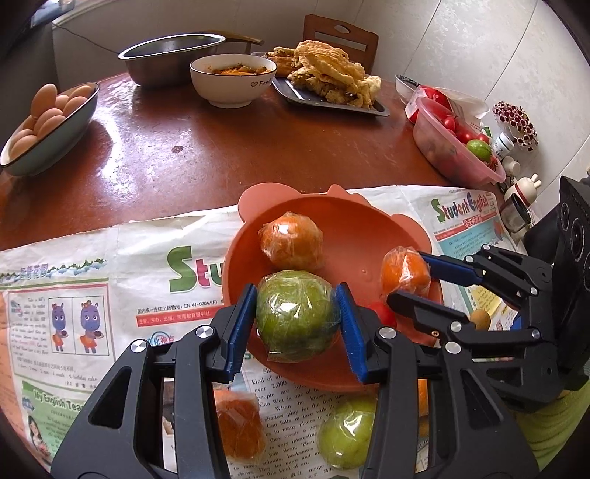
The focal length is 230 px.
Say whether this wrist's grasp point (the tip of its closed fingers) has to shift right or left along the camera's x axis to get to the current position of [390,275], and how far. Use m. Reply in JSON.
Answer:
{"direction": "right", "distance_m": 0.063}

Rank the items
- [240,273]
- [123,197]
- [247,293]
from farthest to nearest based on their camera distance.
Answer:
1. [123,197]
2. [240,273]
3. [247,293]

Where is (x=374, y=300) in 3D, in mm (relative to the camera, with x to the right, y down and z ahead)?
(59, 48, 159)

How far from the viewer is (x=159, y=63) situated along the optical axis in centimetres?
20.8

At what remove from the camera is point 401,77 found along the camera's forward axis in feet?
1.501

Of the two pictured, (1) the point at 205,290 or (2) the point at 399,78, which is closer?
(1) the point at 205,290

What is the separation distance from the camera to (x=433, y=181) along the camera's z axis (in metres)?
0.283

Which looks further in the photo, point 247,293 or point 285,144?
point 285,144

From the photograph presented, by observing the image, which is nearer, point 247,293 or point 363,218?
point 247,293

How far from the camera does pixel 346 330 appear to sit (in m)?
0.093

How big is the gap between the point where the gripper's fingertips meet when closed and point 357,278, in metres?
0.059

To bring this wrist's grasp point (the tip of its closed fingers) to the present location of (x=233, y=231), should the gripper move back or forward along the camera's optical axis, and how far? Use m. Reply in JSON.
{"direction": "forward", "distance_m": 0.029}

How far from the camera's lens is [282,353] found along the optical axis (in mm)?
94

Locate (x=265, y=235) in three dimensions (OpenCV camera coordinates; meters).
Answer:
(-0.018, 0.000, 0.136)

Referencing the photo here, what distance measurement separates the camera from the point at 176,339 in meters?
0.114

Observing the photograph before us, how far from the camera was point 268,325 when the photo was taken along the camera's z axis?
9.6 cm

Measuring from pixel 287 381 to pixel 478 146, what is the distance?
39.8 centimetres

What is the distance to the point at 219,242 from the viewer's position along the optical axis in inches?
6.01

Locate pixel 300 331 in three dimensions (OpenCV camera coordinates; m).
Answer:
(0.002, 0.041, 0.092)

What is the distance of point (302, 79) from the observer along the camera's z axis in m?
0.314

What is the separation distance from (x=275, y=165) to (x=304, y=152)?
4.4 cm

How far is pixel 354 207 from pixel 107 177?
233mm

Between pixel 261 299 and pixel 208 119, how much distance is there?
0.232 meters

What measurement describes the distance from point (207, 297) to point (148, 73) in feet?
1.098

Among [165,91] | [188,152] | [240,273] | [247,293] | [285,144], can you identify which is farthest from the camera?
[165,91]

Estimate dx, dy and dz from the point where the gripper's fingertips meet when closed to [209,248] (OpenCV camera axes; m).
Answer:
(-0.059, -0.026, 0.018)

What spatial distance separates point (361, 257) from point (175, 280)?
0.137 metres
